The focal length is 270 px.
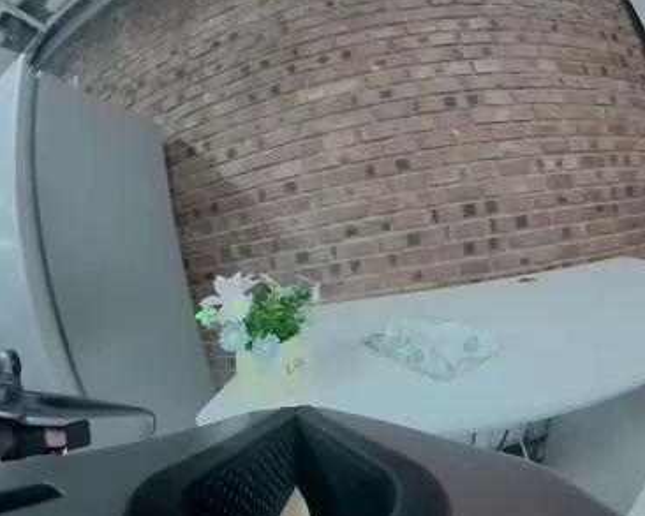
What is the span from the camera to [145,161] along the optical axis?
0.728 metres

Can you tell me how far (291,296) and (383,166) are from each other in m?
0.576

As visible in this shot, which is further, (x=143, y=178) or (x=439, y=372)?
(x=143, y=178)

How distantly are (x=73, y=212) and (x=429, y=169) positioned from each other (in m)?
0.957

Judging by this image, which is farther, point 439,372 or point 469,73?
point 469,73

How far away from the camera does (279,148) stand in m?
0.836

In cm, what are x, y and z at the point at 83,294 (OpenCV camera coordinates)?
(-53.1, 7.6, 46.5)

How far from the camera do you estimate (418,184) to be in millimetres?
790

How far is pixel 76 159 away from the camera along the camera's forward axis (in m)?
0.476

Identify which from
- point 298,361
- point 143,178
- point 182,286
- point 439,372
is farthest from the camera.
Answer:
point 182,286

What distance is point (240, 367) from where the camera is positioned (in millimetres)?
366

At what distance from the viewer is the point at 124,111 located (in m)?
0.640

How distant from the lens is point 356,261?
84.1 cm

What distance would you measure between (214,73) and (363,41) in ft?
1.762

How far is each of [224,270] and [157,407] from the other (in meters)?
0.496

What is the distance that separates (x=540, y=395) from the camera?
24.5cm

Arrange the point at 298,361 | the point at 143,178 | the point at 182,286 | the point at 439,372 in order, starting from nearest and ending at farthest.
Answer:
the point at 439,372
the point at 298,361
the point at 143,178
the point at 182,286

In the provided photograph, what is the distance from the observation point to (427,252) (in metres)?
0.806

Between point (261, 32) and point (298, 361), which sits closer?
point (298, 361)

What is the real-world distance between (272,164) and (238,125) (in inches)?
7.54

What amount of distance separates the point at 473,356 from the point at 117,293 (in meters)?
0.767

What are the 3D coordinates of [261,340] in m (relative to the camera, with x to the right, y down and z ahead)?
(-0.073, 0.101, 0.309)

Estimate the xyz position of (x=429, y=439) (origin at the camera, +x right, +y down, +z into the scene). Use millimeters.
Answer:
(35, 57, 72)
